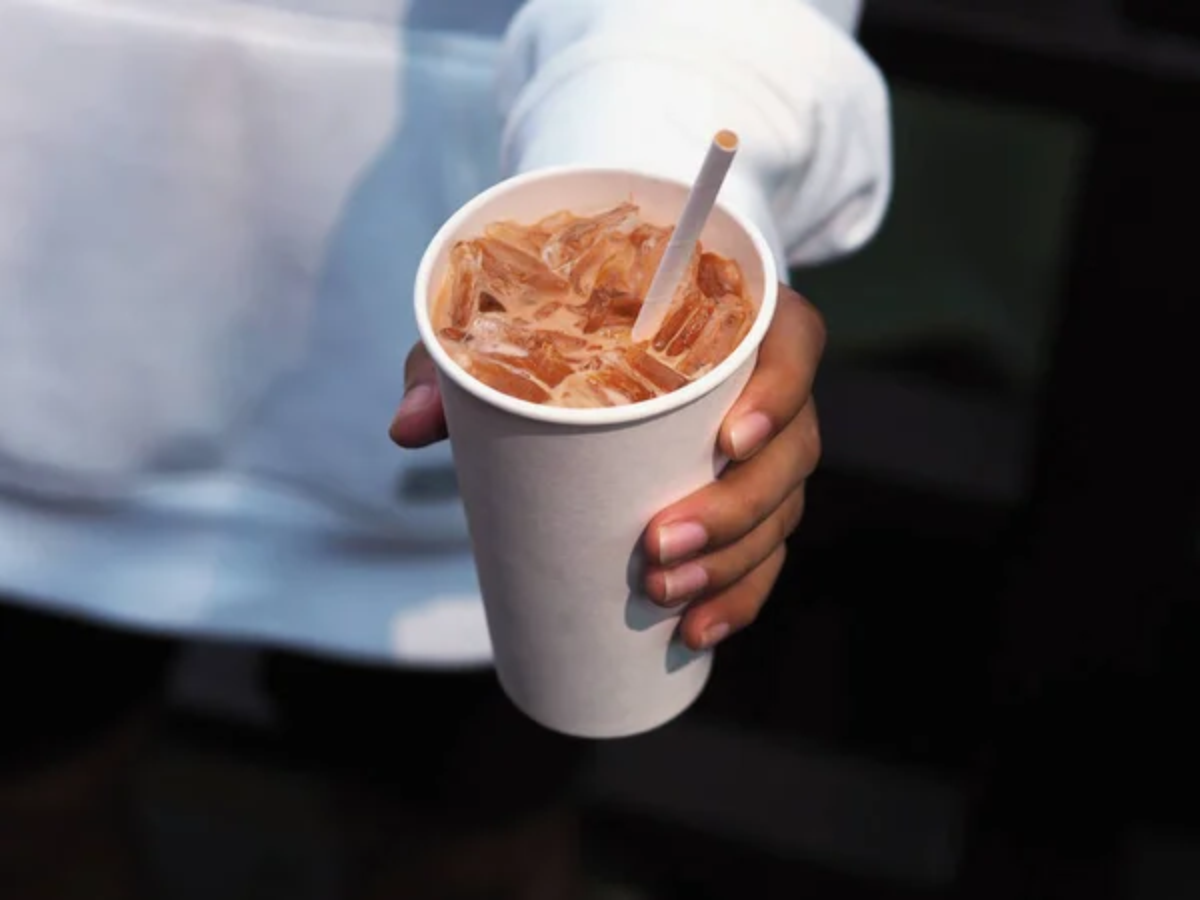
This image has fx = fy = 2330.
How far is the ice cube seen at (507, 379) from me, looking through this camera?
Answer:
The ice cube seen at (507, 379) sits about 23.2 inches away.
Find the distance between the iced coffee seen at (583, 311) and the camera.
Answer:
About 24.6 inches from the camera.
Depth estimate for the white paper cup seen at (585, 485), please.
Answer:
About 23.7 inches.
